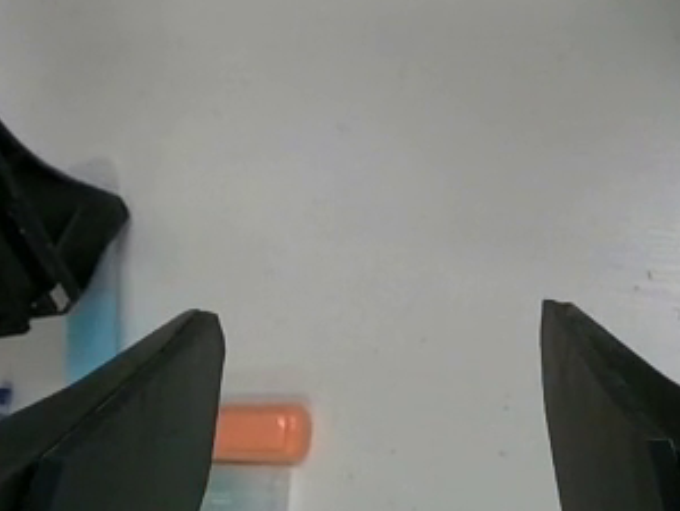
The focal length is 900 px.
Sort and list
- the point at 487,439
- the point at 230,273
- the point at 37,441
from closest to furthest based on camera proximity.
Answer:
the point at 37,441
the point at 487,439
the point at 230,273

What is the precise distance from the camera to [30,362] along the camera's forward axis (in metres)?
0.450

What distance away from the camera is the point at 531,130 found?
37.6cm

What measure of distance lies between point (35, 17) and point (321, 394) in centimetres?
27.9

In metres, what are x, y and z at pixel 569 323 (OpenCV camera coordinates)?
(0.034, 0.010, 0.132)

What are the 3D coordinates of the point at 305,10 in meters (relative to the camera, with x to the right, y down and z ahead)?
(-0.016, -0.120, 0.436)

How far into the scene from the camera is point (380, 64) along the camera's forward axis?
1.354 feet

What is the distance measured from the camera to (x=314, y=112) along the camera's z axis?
0.421m

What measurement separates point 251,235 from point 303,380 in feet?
0.240

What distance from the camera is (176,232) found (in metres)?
0.435

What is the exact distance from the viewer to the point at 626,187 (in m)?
0.354

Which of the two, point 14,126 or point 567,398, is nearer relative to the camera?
point 567,398

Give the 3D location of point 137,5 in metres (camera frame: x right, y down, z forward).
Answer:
(-0.107, -0.133, 0.480)

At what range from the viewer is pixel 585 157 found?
1.193ft

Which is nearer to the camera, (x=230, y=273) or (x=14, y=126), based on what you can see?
(x=230, y=273)

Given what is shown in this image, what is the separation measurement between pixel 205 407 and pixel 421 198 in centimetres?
25.8

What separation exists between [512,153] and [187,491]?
10.82 inches

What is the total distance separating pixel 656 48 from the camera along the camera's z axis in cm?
36.2

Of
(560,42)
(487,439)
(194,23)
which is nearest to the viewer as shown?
(487,439)

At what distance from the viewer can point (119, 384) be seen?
0.364 ft

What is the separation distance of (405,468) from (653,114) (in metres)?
0.176

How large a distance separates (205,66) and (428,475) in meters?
0.228
